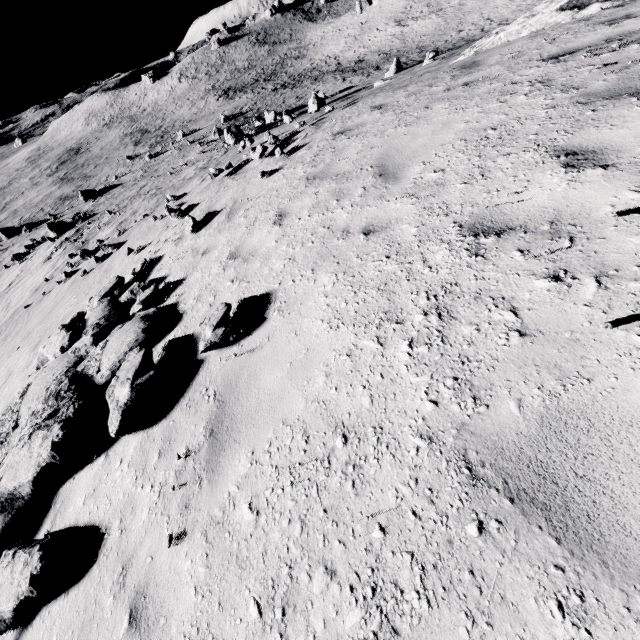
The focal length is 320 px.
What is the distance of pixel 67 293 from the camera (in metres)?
12.5

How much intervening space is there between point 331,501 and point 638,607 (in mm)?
1460

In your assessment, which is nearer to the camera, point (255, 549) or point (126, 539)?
point (255, 549)

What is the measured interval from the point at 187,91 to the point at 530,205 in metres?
98.1

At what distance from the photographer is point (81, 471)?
4.06 m

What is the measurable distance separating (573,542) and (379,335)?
1740 millimetres

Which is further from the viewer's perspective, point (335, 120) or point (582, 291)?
point (335, 120)

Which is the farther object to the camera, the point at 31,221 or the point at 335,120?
the point at 31,221

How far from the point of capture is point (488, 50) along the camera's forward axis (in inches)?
284

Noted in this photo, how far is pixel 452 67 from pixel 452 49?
105ft

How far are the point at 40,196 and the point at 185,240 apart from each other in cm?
6333

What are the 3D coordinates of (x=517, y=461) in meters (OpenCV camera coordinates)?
(1.07, 0.77, 1.73)

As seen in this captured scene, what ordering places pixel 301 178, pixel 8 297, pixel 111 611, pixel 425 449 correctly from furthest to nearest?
pixel 8 297
pixel 301 178
pixel 111 611
pixel 425 449

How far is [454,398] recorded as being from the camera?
2125 mm

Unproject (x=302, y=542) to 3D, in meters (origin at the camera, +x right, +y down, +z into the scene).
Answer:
(-0.11, 1.43, 2.06)

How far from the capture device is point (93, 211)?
30078 millimetres

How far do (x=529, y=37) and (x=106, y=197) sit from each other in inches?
1587

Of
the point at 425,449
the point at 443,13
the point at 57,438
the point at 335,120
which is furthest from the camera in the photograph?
the point at 443,13

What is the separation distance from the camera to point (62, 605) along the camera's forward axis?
2.89m

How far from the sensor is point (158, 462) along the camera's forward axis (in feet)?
10.9

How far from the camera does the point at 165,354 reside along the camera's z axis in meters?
4.82

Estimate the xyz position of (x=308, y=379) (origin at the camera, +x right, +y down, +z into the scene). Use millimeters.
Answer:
(-106, 546, 2938)

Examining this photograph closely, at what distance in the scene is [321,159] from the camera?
262 inches
